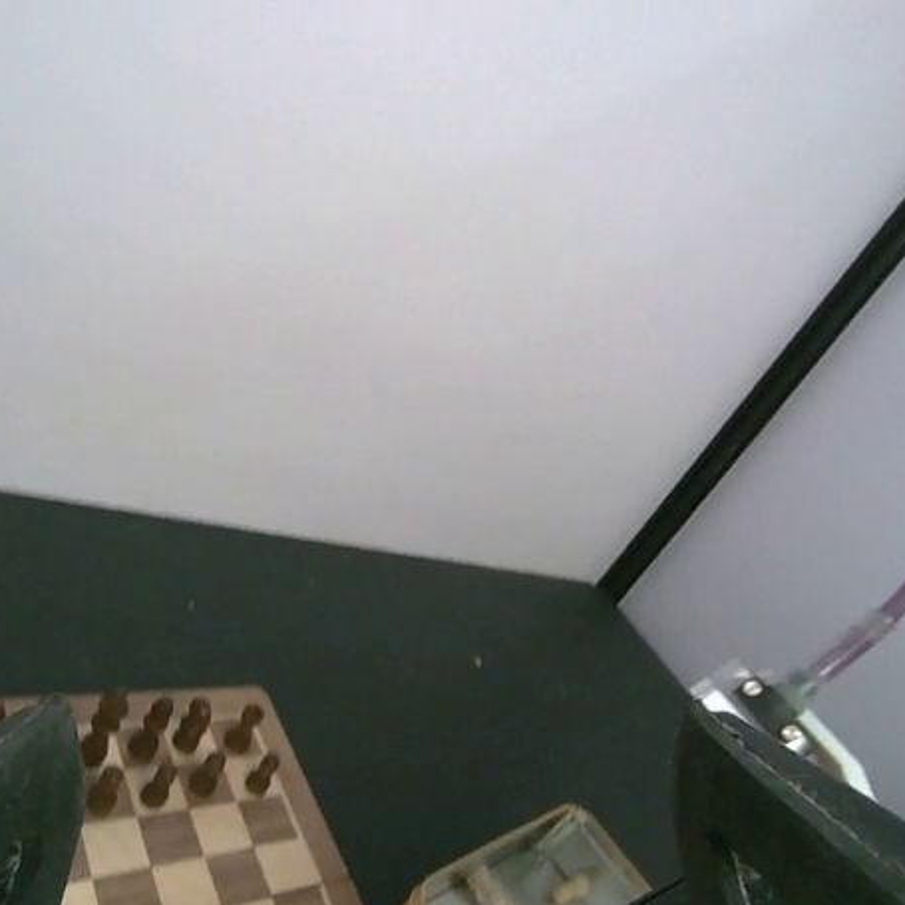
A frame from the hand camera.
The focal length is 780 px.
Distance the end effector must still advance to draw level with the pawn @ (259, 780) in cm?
27.0
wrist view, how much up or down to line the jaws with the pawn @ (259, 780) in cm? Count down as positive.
29.0
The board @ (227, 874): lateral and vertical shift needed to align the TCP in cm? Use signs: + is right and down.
[-8.3, 29.9]
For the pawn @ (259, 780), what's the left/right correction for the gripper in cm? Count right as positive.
-7.3
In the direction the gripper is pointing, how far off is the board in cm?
21.3
